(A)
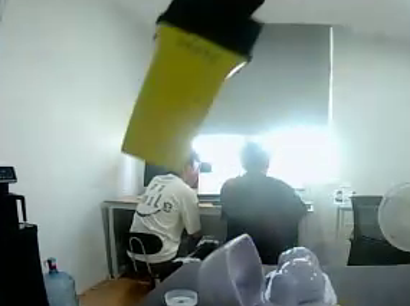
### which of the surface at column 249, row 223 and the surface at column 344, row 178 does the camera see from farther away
the surface at column 344, row 178

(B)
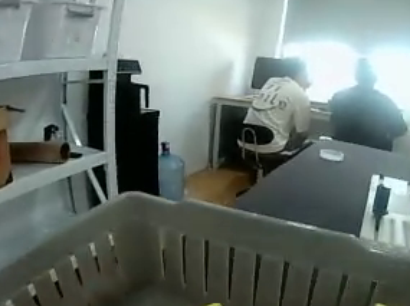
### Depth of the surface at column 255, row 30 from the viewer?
roughly 3.13m

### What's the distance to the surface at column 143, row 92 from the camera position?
roughly 1.80m

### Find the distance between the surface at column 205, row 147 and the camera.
roughly 2.84m

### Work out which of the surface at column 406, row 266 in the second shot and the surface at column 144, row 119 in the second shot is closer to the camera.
the surface at column 406, row 266 in the second shot

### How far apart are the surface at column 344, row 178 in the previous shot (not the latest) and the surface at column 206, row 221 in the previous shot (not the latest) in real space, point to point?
roughly 1.31m

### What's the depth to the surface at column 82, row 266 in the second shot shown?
roughly 0.20m

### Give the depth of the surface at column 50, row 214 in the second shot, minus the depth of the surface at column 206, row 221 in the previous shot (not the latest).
-0.73m

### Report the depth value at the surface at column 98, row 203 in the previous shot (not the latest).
roughly 2.44m

